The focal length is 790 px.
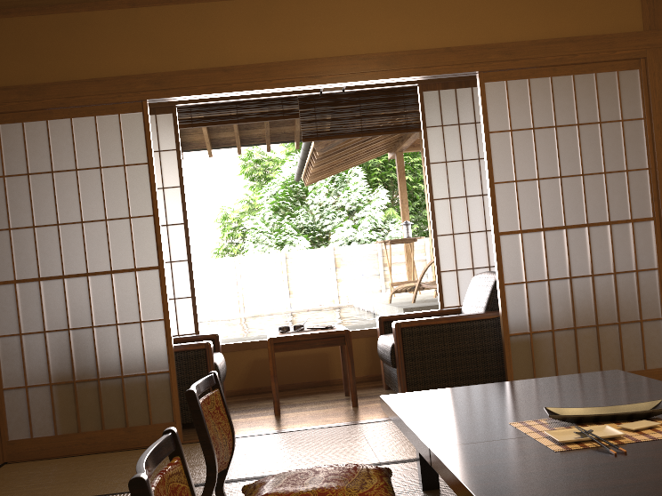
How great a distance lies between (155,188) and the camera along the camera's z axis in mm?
4441

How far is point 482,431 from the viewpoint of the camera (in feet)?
7.66

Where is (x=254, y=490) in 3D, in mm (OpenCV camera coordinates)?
(-267, 850, 2725)

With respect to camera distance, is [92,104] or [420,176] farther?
[420,176]

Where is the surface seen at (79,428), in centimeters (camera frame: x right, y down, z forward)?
(-141, 101, 436)

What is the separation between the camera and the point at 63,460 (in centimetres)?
424

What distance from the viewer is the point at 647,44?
466 cm

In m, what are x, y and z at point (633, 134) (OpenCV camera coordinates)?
(3.17, -1.18, 8.37)

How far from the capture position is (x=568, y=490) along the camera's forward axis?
1.68m

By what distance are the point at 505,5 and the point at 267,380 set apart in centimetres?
321

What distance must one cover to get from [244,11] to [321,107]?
1.83 metres

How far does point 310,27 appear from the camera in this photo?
4.53 metres

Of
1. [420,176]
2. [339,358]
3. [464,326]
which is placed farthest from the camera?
[420,176]

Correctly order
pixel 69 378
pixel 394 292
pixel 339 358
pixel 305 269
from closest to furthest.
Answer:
pixel 339 358 → pixel 69 378 → pixel 394 292 → pixel 305 269

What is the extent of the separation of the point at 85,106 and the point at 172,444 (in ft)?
10.2

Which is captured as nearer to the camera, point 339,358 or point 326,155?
point 339,358

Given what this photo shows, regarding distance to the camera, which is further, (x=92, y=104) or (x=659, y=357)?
(x=659, y=357)

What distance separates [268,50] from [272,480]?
2.61 m

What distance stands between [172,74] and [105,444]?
2.10 meters

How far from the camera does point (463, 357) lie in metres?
4.88

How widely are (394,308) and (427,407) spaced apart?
490 cm

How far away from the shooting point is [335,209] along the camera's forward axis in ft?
56.3

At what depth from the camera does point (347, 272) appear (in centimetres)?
1230
